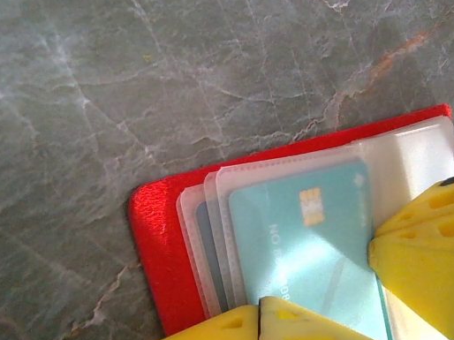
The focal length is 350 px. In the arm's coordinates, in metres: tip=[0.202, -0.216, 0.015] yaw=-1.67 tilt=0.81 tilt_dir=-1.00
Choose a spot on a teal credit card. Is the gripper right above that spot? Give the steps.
Teal credit card: pixel (308, 240)
Spot straight below the gripper: (245, 308)
Gap right in the picture ≈ 0.017 m
Gap up in the picture ≈ 0.019 m
Picture right, in the arm's axes = (cos(yaw), sin(yaw)) = (cos(-1.67), sin(-1.67)) = (-0.099, -0.995)
Picture up, in the arm's axes = (-sin(yaw), cos(yaw)) = (0.995, -0.099)
Move = gap right · picture right + gap up · picture up = 0.017 · (-0.099, -0.995) + 0.019 · (0.995, -0.099) = (0.017, -0.019) m
Goal = tip + move = (0.202, -0.216) + (0.017, -0.019) = (0.219, -0.235) m
Length of the move = √(0.017² + (-0.019)²) = 0.025 m
Lined up (within 0.02 m)? 0.025 ≥ 0.02, so no
